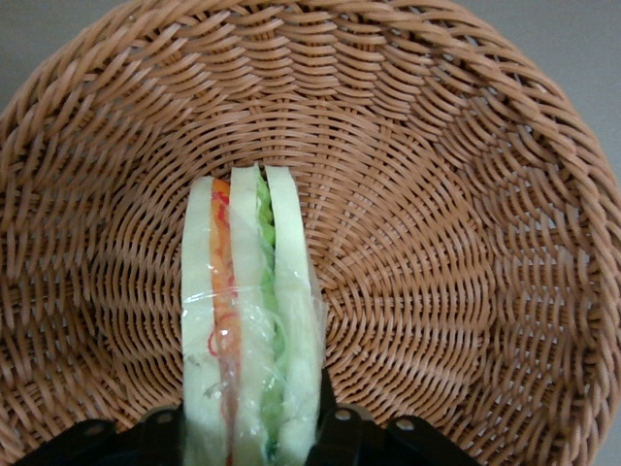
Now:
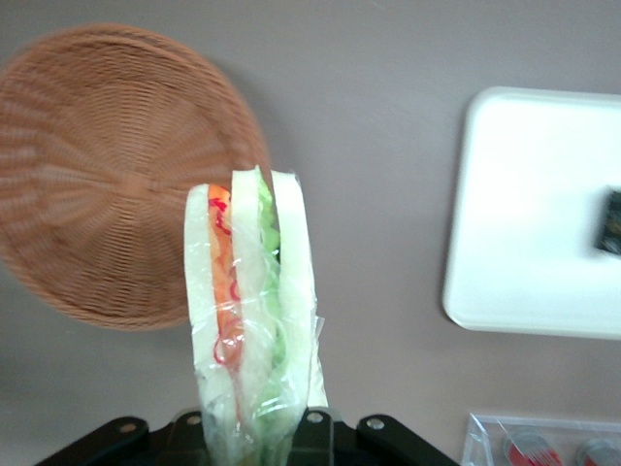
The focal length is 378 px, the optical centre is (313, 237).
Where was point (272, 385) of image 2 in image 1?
moved
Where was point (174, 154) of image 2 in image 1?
[389, 285]
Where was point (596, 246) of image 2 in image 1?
out of view
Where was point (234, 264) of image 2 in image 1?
moved
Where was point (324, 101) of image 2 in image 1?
out of view
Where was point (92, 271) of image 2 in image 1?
[130, 412]
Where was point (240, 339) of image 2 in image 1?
moved
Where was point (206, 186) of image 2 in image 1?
moved
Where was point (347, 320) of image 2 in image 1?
out of view
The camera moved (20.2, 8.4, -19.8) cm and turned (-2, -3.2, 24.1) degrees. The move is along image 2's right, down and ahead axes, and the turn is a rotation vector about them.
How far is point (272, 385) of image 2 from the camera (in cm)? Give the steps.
Same point in image 1: it moved, so can't triangulate
Estimated depth ~ 11.8 cm
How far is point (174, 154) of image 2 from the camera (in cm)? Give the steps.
Same point in image 1: (389, 285)
Lens distortion: small
With the camera's turn undone = (389, 285) rotated by (2, 3.2, -24.1) degrees = (421, 233)
Shift in x = 421 - 174 = 247 px
Pixels from centre = 421 - 313 = 108 px
Depth = (focal length * move right - pixels from centre * move ahead) / shift = (378 * 20.2 - 108 * (-19.8)) / 247 = (7635.6 - (-2138.4)) / 247 = 9774 / 247 = 39.6 cm
